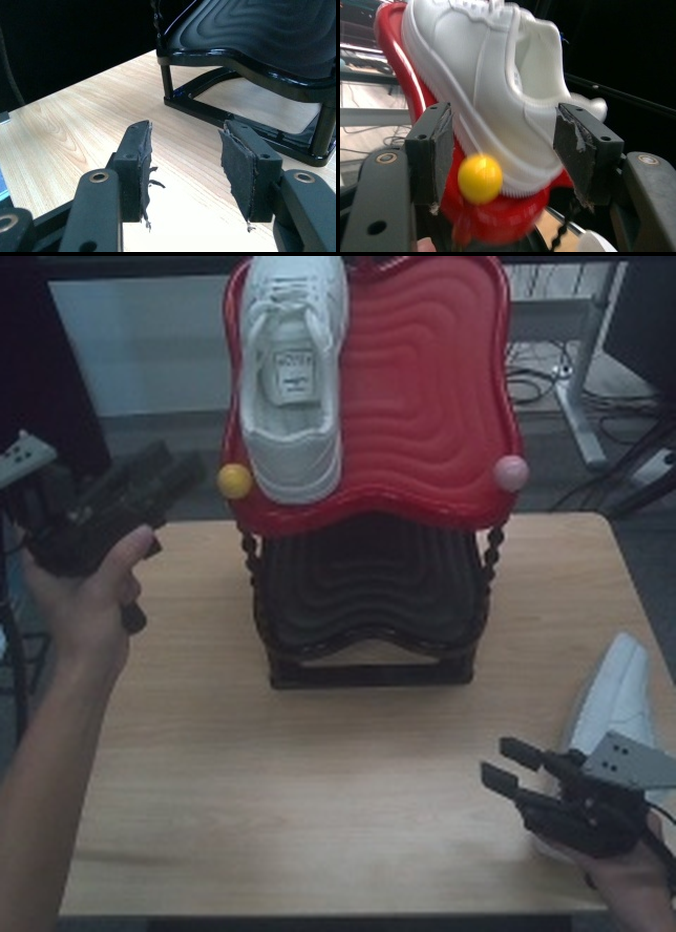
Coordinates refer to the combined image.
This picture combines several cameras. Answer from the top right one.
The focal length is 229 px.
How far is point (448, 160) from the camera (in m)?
0.102
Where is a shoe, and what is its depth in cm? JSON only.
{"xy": [497, 79], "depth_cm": 17.5}
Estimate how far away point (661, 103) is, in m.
1.041
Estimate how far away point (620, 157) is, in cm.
7.9
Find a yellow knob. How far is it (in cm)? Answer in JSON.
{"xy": [479, 177], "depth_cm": 15.5}
